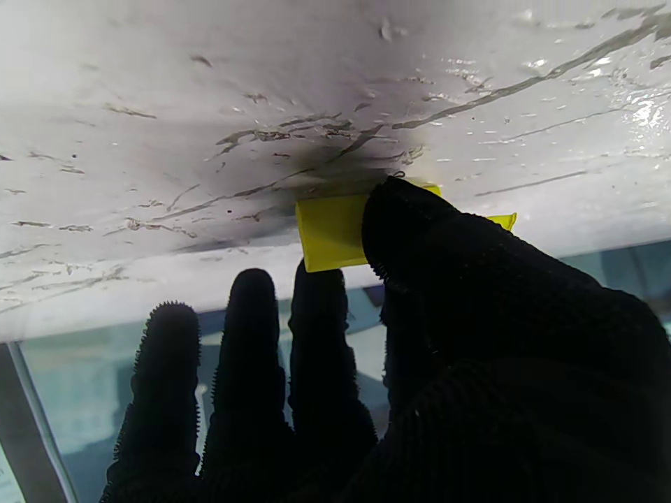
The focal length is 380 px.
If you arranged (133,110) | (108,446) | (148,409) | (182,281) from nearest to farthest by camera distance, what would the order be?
(133,110)
(148,409)
(182,281)
(108,446)

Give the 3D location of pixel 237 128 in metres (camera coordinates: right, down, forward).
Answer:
(-0.016, -0.020, 0.064)

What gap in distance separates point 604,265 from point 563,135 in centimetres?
90.9

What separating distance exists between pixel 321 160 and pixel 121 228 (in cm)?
5.0

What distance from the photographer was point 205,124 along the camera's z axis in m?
0.062

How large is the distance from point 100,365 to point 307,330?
475mm

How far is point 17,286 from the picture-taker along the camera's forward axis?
0.414 feet

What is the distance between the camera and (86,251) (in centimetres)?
10.0

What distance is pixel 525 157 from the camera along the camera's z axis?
8.2 cm

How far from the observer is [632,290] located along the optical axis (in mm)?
800

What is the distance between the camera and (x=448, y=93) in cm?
6.2

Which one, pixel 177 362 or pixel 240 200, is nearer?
pixel 240 200

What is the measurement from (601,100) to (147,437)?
0.123 metres

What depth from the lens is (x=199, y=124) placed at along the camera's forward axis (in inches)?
2.42

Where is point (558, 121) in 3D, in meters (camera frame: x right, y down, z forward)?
(0.041, -0.024, 0.068)

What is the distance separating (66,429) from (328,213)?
1.719ft

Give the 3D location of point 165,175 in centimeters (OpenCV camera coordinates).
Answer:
(-2.8, -1.3, 6.4)

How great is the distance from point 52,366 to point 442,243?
555mm

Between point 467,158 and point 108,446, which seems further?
point 108,446

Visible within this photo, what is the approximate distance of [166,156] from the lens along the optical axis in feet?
0.204

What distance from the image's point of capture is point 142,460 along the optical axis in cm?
9.1

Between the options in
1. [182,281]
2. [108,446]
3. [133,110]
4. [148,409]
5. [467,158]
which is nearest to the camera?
[133,110]
